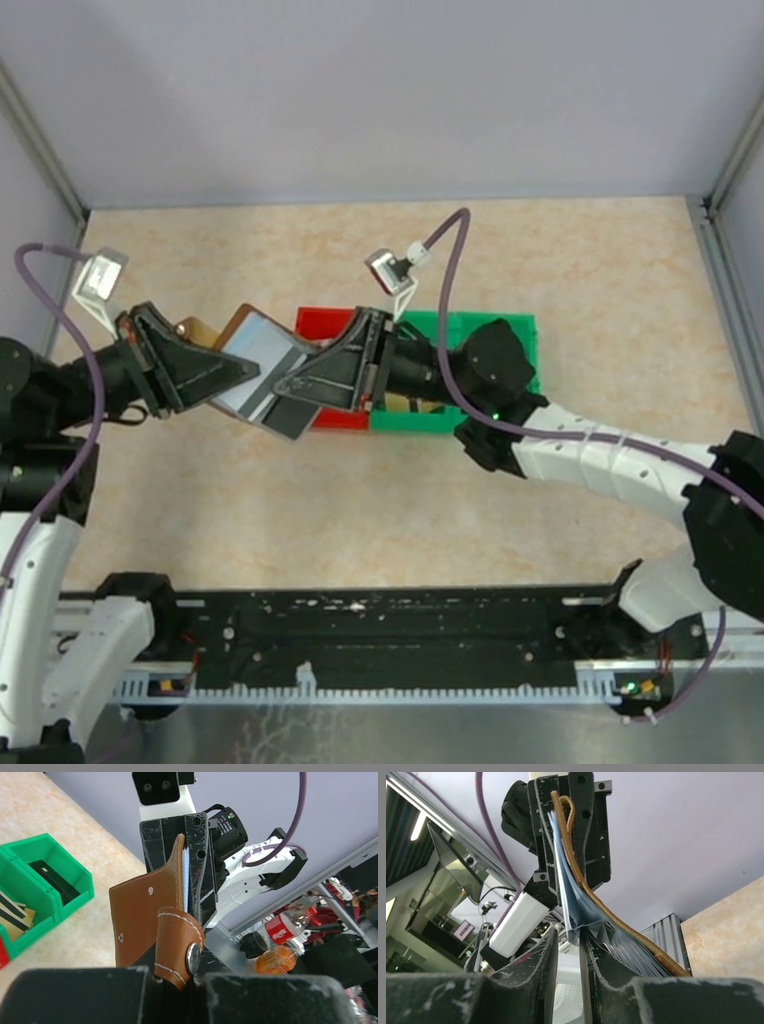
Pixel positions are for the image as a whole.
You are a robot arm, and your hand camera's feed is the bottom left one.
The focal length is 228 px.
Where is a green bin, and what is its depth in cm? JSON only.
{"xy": [67, 901], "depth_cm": 51.9}
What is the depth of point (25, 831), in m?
0.593
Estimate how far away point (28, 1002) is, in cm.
3.0
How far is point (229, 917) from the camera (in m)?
0.999
